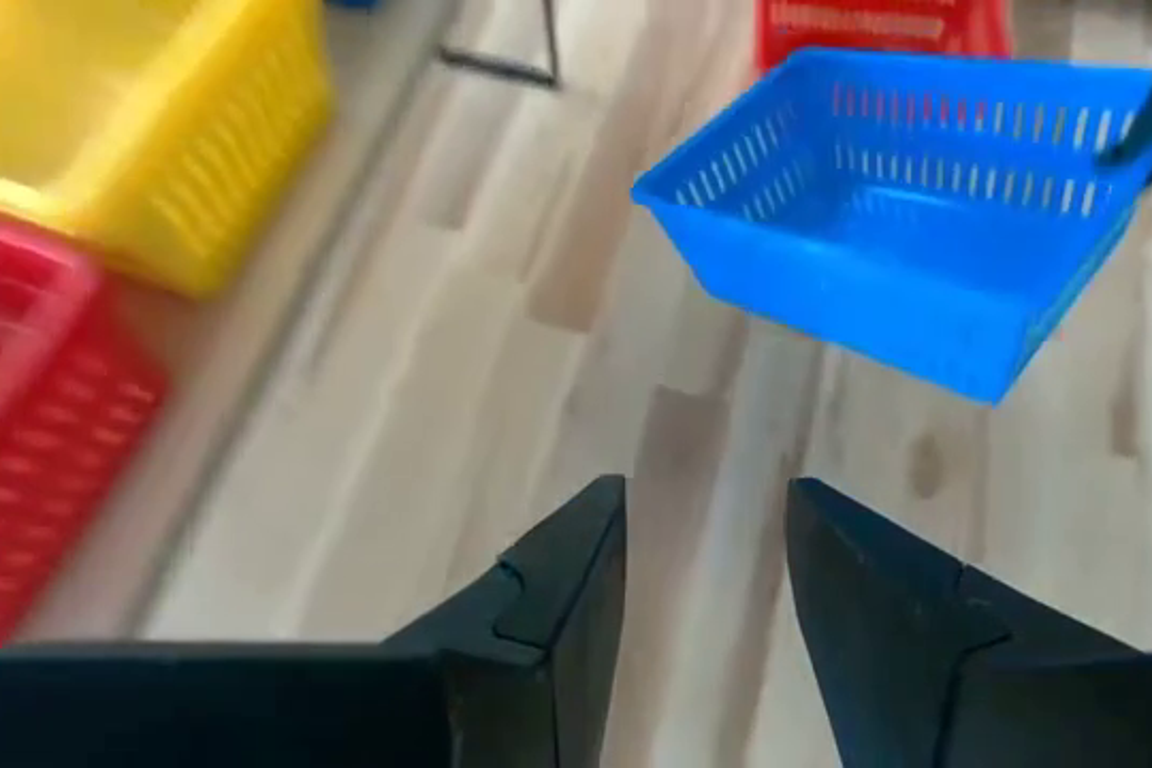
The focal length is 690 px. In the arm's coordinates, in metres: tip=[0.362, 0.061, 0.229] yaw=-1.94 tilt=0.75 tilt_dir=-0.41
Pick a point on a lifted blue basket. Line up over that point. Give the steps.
Lifted blue basket: at (905, 214)
Spot straight below the gripper: (658, 629)
Gap right in the picture ≈ 0.120 m
Gap up in the picture ≈ 0.189 m
Picture right, in the arm's axes = (cos(yaw), sin(yaw)) = (cos(-1.94), sin(-1.94)) = (-0.361, -0.933)
Picture up, in the arm's axes = (-sin(yaw), cos(yaw)) = (0.933, -0.361)
Move = gap right × picture right + gap up × picture up = 0.120 × (-0.361, -0.933) + 0.189 × (0.933, -0.361) = (0.133, -0.180) m
New position = tip + move = (0.362, 0.061) + (0.133, -0.180) = (0.495, -0.119) m
Distance to move = √(0.133² + (-0.180)²) = 0.224 m
Already lined up (within 0.02 m)? 0.224 ≥ 0.02, so no
